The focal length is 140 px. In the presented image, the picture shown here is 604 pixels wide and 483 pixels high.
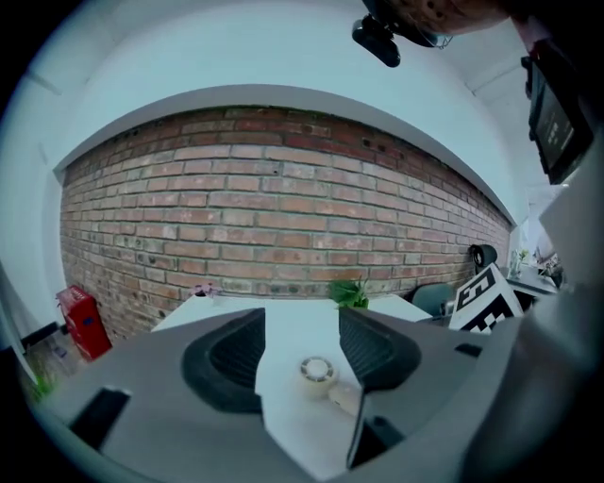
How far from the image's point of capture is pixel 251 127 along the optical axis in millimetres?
408

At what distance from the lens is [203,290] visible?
0.334 metres

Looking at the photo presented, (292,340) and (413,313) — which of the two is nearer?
(292,340)

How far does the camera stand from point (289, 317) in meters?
0.371

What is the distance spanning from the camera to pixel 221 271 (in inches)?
17.12

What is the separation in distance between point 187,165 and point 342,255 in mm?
643

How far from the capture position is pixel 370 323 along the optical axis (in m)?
0.064

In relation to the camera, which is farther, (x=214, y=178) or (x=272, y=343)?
(x=214, y=178)

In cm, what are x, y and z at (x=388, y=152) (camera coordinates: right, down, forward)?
(36.1, -37.3, 49.0)

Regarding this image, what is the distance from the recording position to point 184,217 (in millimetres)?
402

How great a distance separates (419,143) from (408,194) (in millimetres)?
239

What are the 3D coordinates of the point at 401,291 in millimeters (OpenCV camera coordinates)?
(447, 229, 548)

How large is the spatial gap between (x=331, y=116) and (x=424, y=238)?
667mm

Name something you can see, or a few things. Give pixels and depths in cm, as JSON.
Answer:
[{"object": "fan", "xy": [316, 369], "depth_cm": 20.7}]

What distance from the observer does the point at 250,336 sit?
6.7 centimetres

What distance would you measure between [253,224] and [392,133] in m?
0.640

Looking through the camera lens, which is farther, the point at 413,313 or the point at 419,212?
the point at 419,212

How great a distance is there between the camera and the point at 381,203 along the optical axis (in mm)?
501
